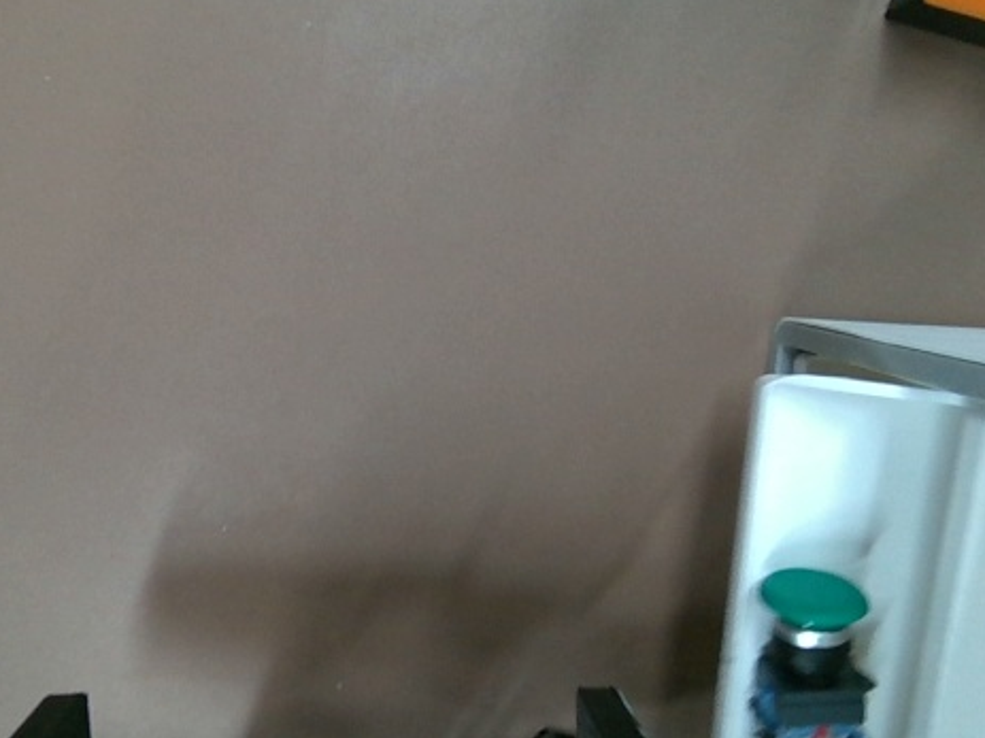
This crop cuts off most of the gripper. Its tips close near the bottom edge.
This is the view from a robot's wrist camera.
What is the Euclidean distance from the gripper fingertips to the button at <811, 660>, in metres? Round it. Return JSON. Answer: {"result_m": 0.26}
